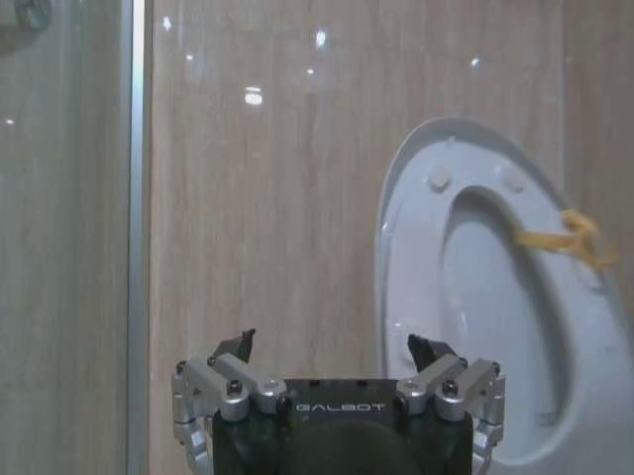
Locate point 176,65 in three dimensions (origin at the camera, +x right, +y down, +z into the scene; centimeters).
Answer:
(-30.3, -29.2, 69.1)

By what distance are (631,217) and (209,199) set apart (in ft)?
3.038

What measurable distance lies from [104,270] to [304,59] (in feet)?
1.753

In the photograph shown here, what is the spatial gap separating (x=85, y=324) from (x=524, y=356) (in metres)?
0.757

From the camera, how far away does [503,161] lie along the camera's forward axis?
0.556 metres

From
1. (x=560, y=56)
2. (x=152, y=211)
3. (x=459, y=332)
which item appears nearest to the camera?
(x=459, y=332)

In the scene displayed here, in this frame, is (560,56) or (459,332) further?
(560,56)

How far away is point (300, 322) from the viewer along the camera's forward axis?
68.8 centimetres

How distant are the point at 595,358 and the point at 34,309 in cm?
95.9

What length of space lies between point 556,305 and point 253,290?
53.6 centimetres

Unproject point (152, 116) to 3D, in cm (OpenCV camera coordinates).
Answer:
(-34.4, -20.3, 66.7)

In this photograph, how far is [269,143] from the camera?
0.720 m

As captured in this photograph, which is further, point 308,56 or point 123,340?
point 308,56

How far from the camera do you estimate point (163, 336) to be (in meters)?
0.635

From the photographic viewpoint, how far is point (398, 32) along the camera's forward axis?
80.0 centimetres

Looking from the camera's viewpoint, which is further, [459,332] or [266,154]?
[266,154]

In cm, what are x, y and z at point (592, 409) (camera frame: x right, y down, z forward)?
(38.3, 16.9, 44.2)

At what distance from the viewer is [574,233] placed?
0.508 metres

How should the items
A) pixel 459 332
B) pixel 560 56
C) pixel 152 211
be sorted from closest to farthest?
1. pixel 459 332
2. pixel 152 211
3. pixel 560 56

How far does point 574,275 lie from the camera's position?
497 millimetres

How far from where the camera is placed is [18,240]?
0.604 m

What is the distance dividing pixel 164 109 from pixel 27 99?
244 mm

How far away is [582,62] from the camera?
81.6cm
